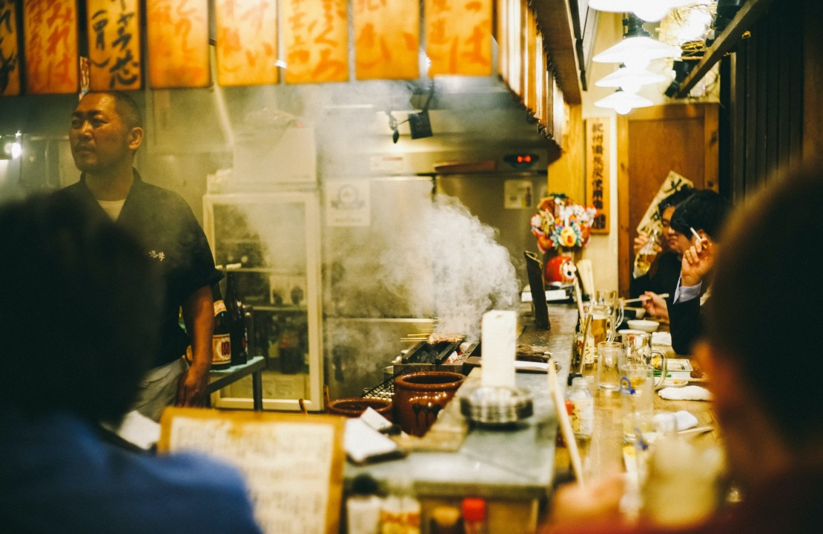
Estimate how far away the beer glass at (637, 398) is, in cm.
275.6
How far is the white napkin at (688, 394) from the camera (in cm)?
330.3
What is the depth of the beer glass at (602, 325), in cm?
449.2
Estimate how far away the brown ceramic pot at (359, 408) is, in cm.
244.1
